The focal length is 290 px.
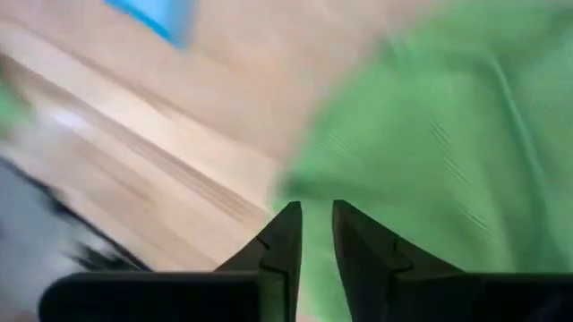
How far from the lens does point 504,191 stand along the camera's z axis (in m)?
0.147

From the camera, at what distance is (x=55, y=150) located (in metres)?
0.361

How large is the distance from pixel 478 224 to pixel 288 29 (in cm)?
15.3

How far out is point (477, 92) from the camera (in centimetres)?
13.7

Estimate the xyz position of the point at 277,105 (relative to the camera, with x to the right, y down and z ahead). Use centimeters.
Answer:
(-0.7, -3.8, 18.9)

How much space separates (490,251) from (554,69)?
0.098 m

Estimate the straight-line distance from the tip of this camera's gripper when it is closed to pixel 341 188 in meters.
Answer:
0.082

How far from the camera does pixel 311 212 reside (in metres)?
0.207

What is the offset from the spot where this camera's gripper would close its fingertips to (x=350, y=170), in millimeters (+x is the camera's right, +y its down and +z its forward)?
(28, -15, 70)

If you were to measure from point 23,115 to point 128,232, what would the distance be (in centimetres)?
19.7

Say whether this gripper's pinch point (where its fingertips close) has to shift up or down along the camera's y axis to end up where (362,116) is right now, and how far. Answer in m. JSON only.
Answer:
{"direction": "up", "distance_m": 0.045}

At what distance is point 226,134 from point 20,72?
11.48 inches

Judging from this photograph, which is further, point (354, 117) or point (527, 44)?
point (354, 117)

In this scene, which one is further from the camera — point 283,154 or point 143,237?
point 143,237

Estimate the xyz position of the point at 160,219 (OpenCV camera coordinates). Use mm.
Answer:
(-135, 59, 306)

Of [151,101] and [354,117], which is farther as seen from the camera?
[151,101]

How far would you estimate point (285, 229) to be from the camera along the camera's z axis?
0.260 ft

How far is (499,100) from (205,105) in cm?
18.2

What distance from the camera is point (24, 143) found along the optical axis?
1.295 feet

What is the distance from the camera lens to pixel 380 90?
6.09 inches

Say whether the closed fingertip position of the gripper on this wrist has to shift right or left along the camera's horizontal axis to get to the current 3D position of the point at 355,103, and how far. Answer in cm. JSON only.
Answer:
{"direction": "right", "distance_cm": 2.7}

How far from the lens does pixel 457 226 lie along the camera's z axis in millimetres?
164

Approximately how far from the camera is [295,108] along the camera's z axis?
0.183 m

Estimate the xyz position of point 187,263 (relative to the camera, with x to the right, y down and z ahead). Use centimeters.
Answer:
(-10.9, 10.8, 31.4)

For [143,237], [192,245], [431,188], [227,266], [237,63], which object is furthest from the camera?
[143,237]

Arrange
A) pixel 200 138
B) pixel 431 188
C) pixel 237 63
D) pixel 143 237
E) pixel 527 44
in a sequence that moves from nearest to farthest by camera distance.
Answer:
pixel 527 44
pixel 431 188
pixel 237 63
pixel 200 138
pixel 143 237

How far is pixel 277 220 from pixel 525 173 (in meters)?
0.131
